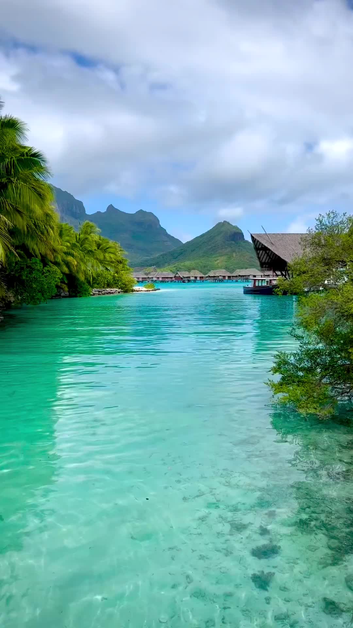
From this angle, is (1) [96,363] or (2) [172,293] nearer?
(1) [96,363]

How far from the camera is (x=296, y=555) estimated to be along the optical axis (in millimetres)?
3158

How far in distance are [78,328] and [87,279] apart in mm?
29360

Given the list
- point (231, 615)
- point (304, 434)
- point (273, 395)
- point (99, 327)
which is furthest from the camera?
point (99, 327)

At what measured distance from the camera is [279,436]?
551cm

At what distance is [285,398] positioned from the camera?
5984 millimetres

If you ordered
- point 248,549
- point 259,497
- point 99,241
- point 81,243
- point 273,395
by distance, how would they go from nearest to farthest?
point 248,549 → point 259,497 → point 273,395 → point 81,243 → point 99,241

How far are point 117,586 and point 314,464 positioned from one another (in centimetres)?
249

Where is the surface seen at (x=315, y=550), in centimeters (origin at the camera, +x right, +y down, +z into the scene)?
(96, 164, 321)

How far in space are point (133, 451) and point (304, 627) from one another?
2.82 meters

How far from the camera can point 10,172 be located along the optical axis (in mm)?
14875

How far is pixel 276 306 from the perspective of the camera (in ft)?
101

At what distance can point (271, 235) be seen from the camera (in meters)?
47.8

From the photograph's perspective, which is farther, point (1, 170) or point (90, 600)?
point (1, 170)

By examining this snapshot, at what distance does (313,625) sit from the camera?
8.41 ft

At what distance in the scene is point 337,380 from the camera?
6176mm

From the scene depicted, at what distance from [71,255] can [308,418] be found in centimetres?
3528

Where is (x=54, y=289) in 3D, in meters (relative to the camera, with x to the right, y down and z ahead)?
(-5.89, -1.19, 22.39)

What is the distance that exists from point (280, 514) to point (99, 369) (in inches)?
259

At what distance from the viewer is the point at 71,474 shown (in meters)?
4.52

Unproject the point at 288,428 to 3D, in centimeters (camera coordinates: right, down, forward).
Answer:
(140, 144, 583)

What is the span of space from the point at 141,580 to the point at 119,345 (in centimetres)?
1064

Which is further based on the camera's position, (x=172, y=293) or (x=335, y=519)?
(x=172, y=293)
